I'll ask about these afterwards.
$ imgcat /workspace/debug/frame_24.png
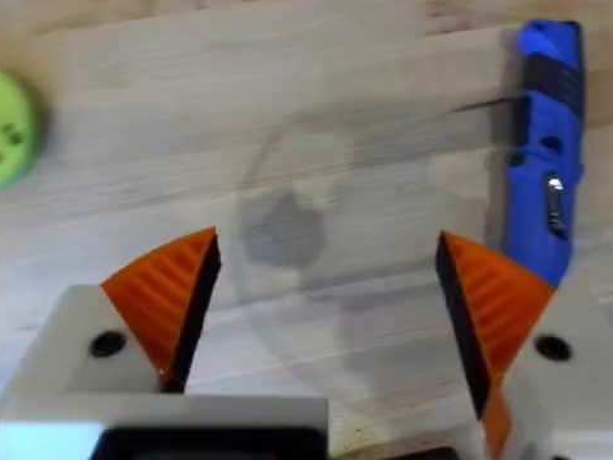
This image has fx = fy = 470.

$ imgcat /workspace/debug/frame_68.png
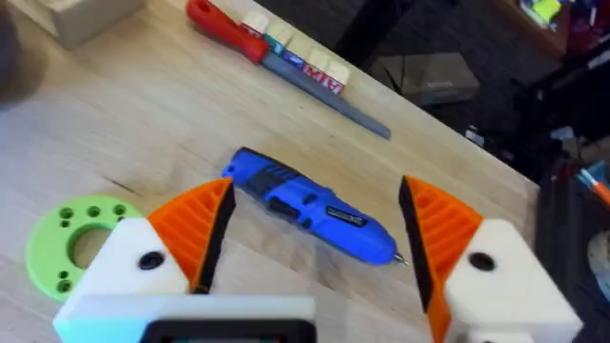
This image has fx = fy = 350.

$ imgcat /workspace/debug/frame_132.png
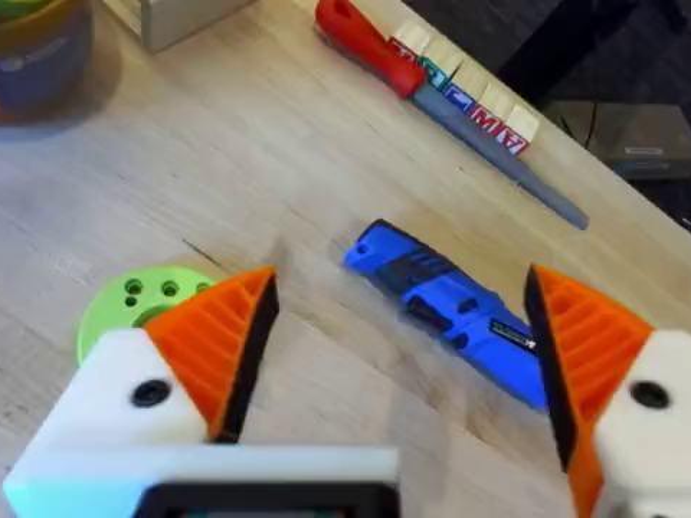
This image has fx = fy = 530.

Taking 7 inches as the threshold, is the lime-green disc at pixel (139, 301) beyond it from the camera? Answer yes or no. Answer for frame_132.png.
yes
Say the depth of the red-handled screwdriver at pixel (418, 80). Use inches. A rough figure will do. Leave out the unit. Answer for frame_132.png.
17
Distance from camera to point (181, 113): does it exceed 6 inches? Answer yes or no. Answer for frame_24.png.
yes
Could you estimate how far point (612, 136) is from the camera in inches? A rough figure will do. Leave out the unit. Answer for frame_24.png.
15
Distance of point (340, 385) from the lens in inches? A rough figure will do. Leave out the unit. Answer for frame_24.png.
15
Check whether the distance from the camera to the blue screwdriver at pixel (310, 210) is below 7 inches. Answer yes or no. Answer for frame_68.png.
no
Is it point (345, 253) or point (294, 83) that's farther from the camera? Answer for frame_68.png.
point (294, 83)
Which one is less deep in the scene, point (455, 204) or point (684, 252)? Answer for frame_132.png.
point (455, 204)
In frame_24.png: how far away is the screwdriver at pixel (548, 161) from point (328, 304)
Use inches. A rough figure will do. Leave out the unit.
8
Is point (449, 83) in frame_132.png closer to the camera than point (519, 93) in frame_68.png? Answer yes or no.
yes
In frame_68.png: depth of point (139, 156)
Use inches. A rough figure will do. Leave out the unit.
14
